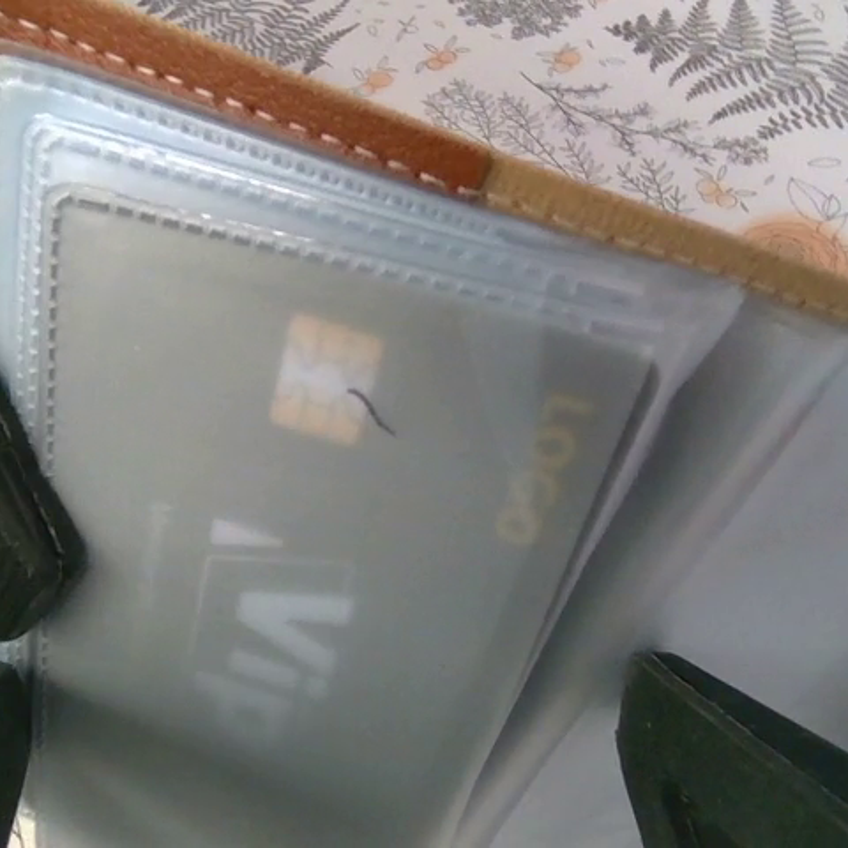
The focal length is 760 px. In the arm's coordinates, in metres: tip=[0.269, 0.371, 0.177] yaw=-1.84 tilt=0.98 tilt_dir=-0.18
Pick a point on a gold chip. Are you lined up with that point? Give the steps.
Gold chip: pixel (315, 393)
Going straight down, the gripper lands at: (329, 700)
Offset right in the image ≈ 0.005 m
Offset up in the image ≈ 0.018 m
Image right, in the arm's axes = (cos(yaw), sin(yaw)) = (cos(-1.84), sin(-1.84)) = (-0.266, -0.964)
Image up, in the arm's axes = (-sin(yaw), cos(yaw)) = (0.964, -0.266)
Move = offset right × image right + offset up × image up = 0.005 × (-0.266, -0.964) + 0.018 × (0.964, -0.266) = (0.016, -0.010) m
Target = tip + move = (0.269, 0.371) + (0.016, -0.010) = (0.285, 0.361) m
Length of the move = √(0.016² + (-0.010)²) = 0.019 m
Lined up (within 0.02 m)? 0.019 < 0.02, so yes
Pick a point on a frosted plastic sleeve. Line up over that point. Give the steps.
Frosted plastic sleeve: pixel (92, 230)
Going straight down, the gripper lands at: (329, 700)
Offset right in the image ≈ -0.012 m
Offset up in the image ≈ 0.029 m
Image right, in the arm's axes = (cos(yaw), sin(yaw)) = (cos(-1.84), sin(-1.84)) = (-0.266, -0.964)
Image up, in the arm's axes = (-sin(yaw), cos(yaw)) = (0.964, -0.266)
Move = offset right × image right + offset up × image up = -0.012 × (-0.266, -0.964) + 0.029 × (0.964, -0.266) = (0.031, 0.004) m
Target = tip + move = (0.269, 0.371) + (0.031, 0.004) = (0.300, 0.375) m
Length of the move = √(0.031² + 0.004²) = 0.031 m
Already lined up (within 0.02 m)? 0.031 ≥ 0.02, so no
